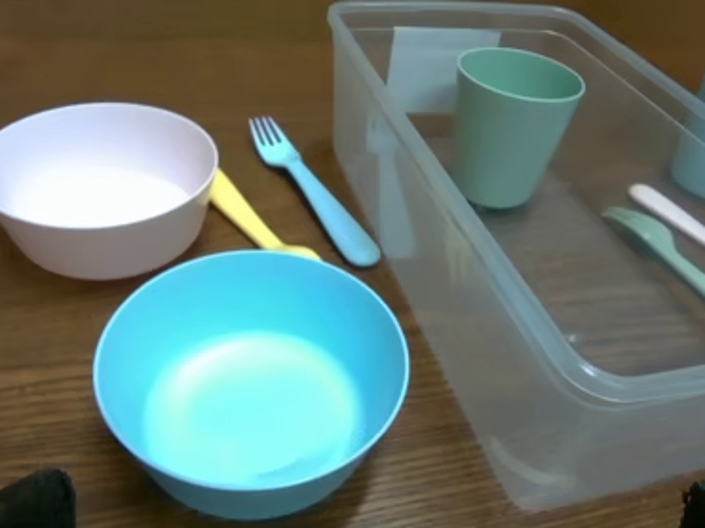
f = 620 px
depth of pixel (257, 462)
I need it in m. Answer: about 0.252 metres
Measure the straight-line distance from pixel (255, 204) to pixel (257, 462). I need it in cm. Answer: about 18.5 centimetres
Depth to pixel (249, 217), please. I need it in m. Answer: about 0.373 metres
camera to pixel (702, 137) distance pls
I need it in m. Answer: about 0.328 metres
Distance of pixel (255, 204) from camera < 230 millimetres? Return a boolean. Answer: false
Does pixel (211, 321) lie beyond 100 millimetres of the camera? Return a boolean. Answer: true
